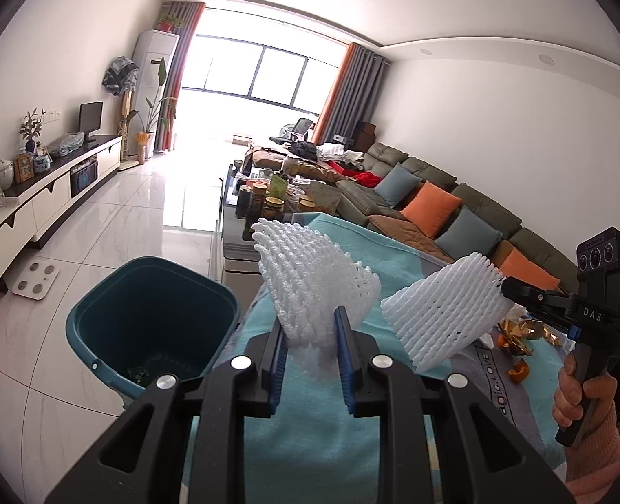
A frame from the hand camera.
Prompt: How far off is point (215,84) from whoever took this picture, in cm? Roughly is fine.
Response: 370 centimetres or so.

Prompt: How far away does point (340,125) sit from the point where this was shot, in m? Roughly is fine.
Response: Estimated at 3.42 metres.

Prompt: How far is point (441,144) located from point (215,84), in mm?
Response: I'd say 4018 millimetres.

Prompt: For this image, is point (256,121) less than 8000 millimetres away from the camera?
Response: Yes

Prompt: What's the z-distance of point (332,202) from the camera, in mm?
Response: Its depth is about 1198 millimetres.

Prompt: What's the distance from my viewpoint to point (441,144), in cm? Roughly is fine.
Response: About 226 centimetres.

